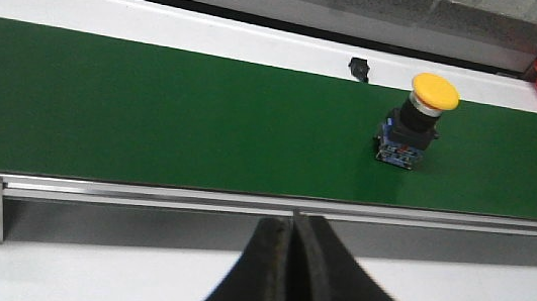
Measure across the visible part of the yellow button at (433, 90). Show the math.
Actual span ≈ 3.8 cm
Endpoints: (412, 80), (458, 103)
Apparent span = sqrt((458 - 412)^2 + (103 - 80)^2) = 51 px
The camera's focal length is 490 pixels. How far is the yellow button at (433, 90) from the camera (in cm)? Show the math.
Depth = focal length * actual span / apparent span = 490 * 3.8 / 51 = 36.5 cm
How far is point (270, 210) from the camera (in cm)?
35.4
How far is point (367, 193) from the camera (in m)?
0.38
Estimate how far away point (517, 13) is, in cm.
68.1
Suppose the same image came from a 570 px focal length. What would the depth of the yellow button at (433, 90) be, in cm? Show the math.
Depth = focal length * actual span / apparent span = 570 * 3.8 / 51 = 42.5 cm
